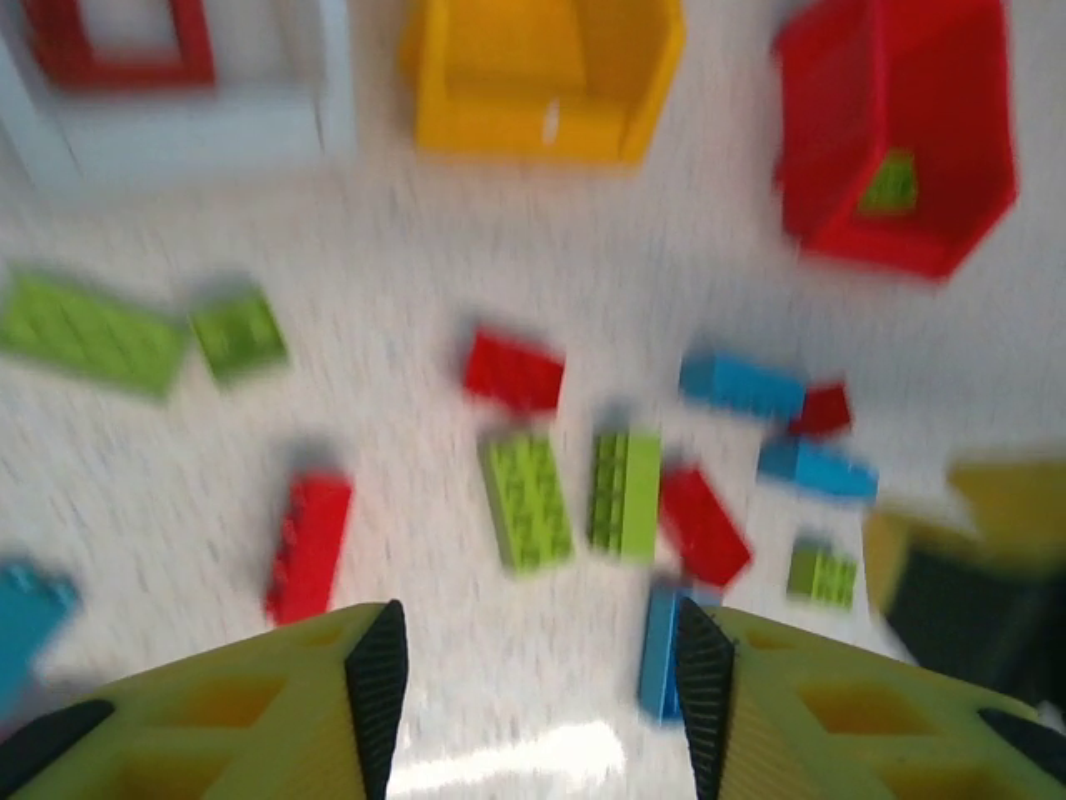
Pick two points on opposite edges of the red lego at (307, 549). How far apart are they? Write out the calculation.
Physical span ≈ 2.3 cm
Edge pixels: (282, 544), (337, 556)
Apparent span = √((337 - 282)² + (556 - 544)²) = 56 px
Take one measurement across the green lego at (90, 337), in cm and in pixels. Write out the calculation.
Physical span ≈ 3.3 cm
Edge pixels: (80, 373), (104, 294)
Apparent span = √((104 - 80)² + (373 - 294)²) = 83 px
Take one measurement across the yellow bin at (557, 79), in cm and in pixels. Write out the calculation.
Physical span ≈ 12.2 cm
Edge pixels: (412, 81), (670, 81)
Apparent span = 670 - 412 = 258 px
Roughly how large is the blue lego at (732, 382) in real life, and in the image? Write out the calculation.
Physical span ≈ 7.0 cm
Edge pixels: (682, 370), (803, 400)
Apparent span = √((803 - 682)² + (400 - 370)²) = 125 px
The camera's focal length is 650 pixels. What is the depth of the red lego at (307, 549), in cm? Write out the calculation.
Depth = focal length × physical span / apparent span = 650 × 2.3 / 56 = 26.7 cm
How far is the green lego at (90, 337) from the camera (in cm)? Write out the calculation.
Depth = focal length × physical span / apparent span = 650 × 3.3 / 83 = 25.8 cm
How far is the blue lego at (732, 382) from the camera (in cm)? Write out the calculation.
Depth = focal length × physical span / apparent span = 650 × 7.0 / 125 = 36.4 cm
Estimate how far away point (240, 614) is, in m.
0.273
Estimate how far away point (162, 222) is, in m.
0.277
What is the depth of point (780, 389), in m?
0.359
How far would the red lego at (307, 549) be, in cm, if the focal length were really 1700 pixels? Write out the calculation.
Depth = focal length × physical span / apparent span = 1700 × 2.3 / 56 = 69.8 cm
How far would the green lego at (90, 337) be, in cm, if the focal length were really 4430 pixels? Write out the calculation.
Depth = focal length × physical span / apparent span = 4430 × 3.3 / 83 = 176.1 cm
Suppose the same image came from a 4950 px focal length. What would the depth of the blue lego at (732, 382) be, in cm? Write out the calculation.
Depth = focal length × physical span / apparent span = 4950 × 7.0 / 125 = 277.2 cm
